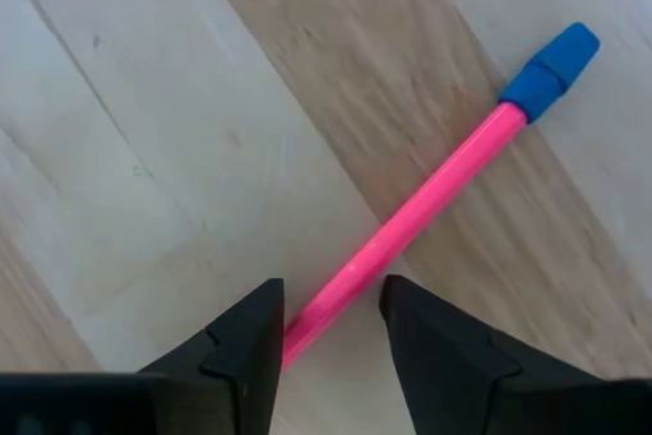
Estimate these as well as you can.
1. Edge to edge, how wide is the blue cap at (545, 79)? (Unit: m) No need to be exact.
0.01 metres wide.
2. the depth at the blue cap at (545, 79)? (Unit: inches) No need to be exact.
The blue cap at (545, 79) sits about 4 inches away.
